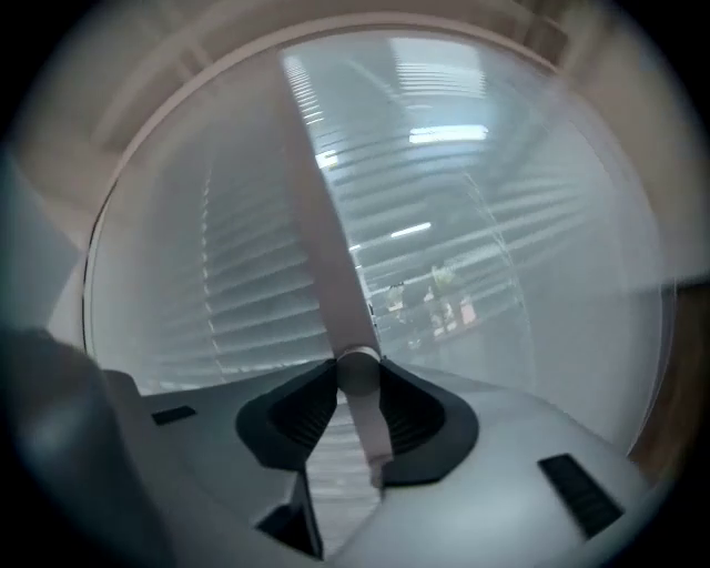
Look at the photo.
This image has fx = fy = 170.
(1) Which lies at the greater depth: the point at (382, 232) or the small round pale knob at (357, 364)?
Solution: point at (382, 232)
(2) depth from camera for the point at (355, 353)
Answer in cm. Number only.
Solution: 10.8
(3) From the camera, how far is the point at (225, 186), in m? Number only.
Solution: 0.184
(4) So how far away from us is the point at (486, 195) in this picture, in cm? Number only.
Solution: 14.6
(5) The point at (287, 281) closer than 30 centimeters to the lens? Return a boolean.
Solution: true
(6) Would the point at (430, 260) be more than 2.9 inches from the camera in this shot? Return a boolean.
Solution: true
